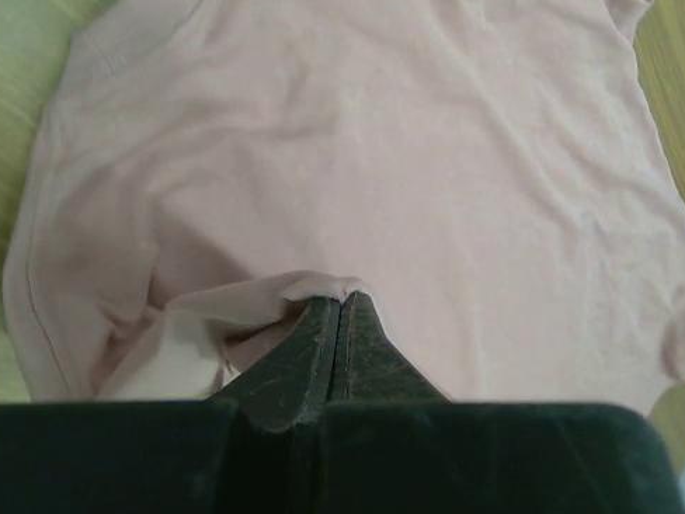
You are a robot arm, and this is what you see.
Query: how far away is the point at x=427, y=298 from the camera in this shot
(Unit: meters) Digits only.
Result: 0.353
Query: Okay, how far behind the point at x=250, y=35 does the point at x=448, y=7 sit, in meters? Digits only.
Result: 0.059
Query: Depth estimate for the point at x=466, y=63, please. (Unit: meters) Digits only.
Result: 0.324
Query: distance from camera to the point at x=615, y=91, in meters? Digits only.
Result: 0.410
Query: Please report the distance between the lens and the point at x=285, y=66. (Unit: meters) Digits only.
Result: 0.261
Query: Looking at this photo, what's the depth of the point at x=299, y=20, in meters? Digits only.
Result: 0.259
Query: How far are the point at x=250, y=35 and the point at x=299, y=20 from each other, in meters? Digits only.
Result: 0.027
